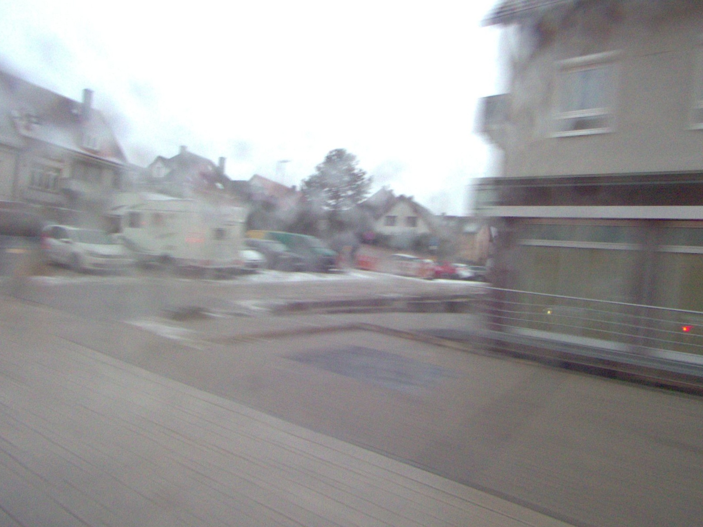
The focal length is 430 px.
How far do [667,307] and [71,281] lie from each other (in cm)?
1399

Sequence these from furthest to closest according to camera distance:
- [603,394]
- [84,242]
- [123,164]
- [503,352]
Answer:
[123,164] → [84,242] → [503,352] → [603,394]

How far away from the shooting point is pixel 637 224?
864 cm

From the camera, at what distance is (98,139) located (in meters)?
38.5

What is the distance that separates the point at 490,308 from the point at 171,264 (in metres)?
12.1

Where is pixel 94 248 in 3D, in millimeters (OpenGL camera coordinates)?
(-8500, 482, -14003)

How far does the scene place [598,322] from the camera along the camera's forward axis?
887 cm

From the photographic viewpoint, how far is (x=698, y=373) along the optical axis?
274 inches

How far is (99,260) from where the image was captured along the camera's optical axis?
13785 mm

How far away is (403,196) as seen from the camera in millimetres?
52665

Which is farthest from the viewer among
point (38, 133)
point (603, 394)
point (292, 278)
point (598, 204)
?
point (38, 133)

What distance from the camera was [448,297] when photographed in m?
18.1

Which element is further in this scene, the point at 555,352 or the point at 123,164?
the point at 123,164

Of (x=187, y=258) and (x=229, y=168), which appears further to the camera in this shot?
(x=187, y=258)

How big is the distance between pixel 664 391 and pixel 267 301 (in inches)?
345

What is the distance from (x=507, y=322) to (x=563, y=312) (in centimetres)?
114

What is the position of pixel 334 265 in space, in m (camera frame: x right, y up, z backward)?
(-0.97, -0.12, -24.15)

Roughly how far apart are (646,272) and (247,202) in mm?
53007

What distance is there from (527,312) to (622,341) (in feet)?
5.93

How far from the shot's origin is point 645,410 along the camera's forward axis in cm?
586

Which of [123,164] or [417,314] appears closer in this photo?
[417,314]

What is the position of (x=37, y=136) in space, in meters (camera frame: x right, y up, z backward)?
(-24.73, 9.61, -33.44)

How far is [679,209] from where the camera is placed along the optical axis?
8.15 meters
